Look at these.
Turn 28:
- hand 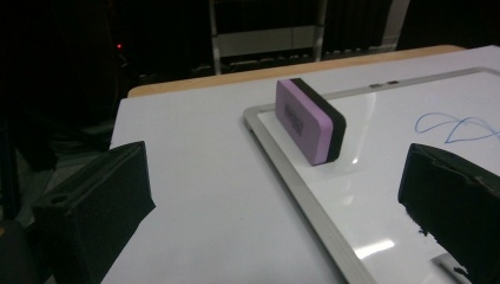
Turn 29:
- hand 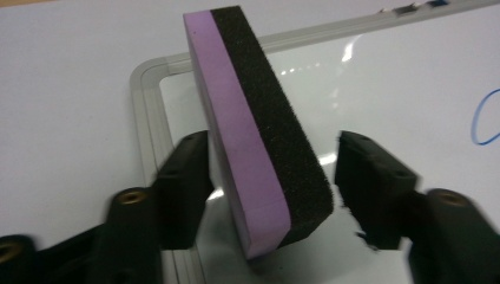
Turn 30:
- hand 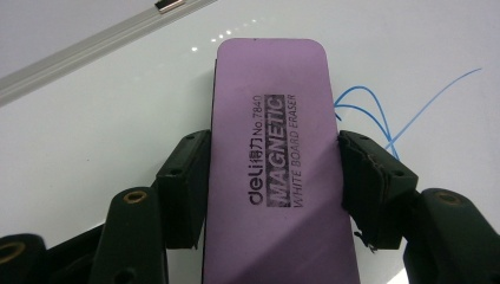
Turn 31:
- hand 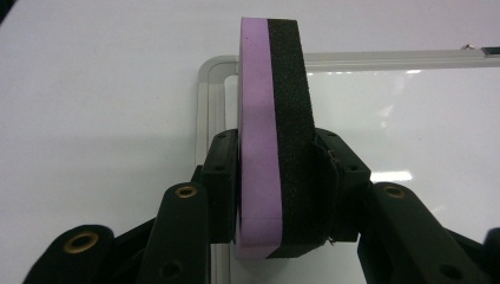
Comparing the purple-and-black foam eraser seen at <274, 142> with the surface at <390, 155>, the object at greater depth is the surface at <390, 155>.
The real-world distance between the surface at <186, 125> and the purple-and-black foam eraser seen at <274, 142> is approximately ninety-seven millimetres.
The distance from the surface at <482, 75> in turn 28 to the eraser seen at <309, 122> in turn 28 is three hundred ninety-six millimetres.
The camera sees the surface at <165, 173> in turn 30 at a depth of sixty-eight millimetres.
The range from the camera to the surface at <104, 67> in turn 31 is one hundred eighty-eight millimetres.
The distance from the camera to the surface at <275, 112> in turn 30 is ninety-three millimetres.
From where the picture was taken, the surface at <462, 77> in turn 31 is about one hundred seventy-eight millimetres away.
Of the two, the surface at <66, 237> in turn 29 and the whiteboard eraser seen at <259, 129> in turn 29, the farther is the surface at <66, 237> in turn 29.
